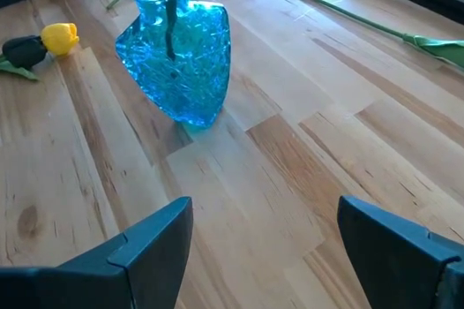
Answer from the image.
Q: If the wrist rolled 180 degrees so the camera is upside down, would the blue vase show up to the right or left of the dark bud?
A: Left.
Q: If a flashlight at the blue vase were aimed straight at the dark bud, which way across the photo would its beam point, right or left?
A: Left.
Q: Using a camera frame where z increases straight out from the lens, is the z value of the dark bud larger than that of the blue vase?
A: Yes.
